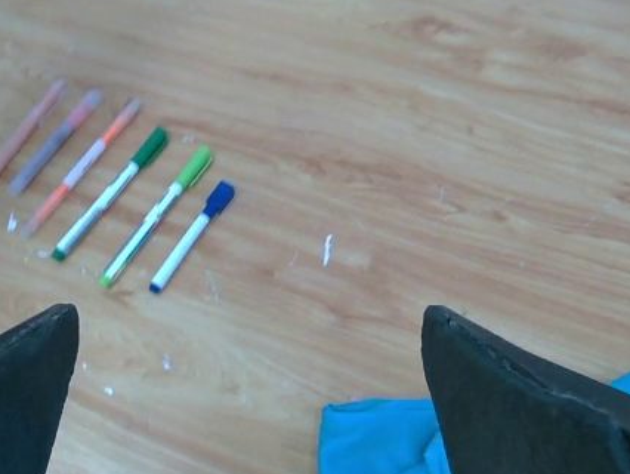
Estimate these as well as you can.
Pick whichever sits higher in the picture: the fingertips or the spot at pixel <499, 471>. The fingertips.
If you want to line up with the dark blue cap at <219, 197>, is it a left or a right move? Left.
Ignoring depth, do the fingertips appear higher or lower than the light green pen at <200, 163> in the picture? Lower.
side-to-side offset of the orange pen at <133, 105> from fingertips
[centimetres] Left: 9.9 cm.
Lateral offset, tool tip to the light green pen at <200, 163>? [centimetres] Left: 3.7 cm.
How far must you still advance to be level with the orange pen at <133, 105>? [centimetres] 33.9 cm.
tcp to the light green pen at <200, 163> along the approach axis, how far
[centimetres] 27.1 cm.
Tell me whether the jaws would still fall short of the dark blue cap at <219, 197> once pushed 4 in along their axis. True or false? True.
